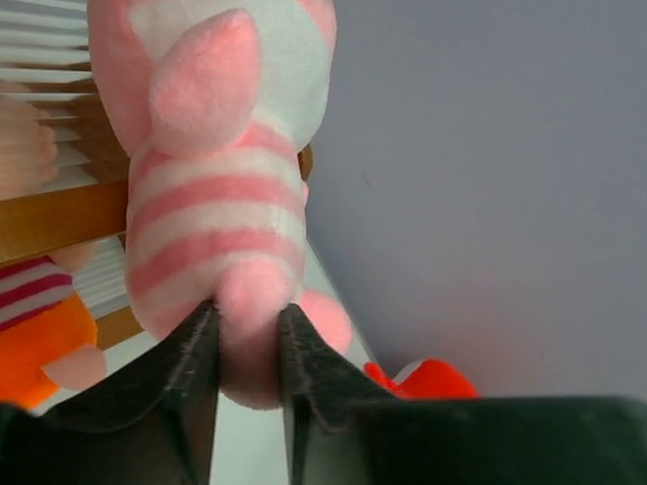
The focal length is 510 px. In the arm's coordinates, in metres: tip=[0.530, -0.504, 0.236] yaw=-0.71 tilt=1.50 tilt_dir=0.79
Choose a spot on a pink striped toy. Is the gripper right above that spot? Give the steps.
Pink striped toy: pixel (211, 27)
Spot straight below the gripper: (249, 310)
Error right in the image ≈ -0.045 m
Error up in the image ≈ 0.057 m
Image right, in the arm's axes = (cos(yaw), sin(yaw)) = (cos(-0.71), sin(-0.71)) = (0.758, -0.652)
Image up, in the arm's axes = (-sin(yaw), cos(yaw)) = (0.652, 0.758)
Move = error right * image right + error up * image up = -0.045 * (0.758, -0.652) + 0.057 * (0.652, 0.758) = (0.003, 0.073) m
Goal = tip + move = (0.530, -0.504) + (0.003, 0.073) = (0.533, -0.431) m
Length of the move = sqrt(0.003^2 + 0.073^2) = 0.073 m
Lined up (within 0.02 m)? 0.073 >= 0.02, so no
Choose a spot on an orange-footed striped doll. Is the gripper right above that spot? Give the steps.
Orange-footed striped doll: pixel (4, 335)
Spot straight below the gripper: (249, 310)
Error right in the image ≈ -0.034 m
Error up in the image ≈ 0.016 m (measured parallel to the ground, though from here the point appears below the landing spot)
Image right, in the arm's axes = (cos(yaw), sin(yaw)) = (cos(-0.71), sin(-0.71)) = (0.758, -0.652)
Image up, in the arm's axes = (-sin(yaw), cos(yaw)) = (0.652, 0.758)
Move = error right * image right + error up * image up = -0.034 * (0.758, -0.652) + 0.016 * (0.652, 0.758) = (-0.015, 0.034) m
Goal = tip + move = (0.530, -0.504) + (-0.015, 0.034) = (0.515, -0.470) m
Length of the move = sqrt((-0.015)^2 + 0.034^2) = 0.037 m
Lined up (within 0.02 m)? 0.037 >= 0.02, so no
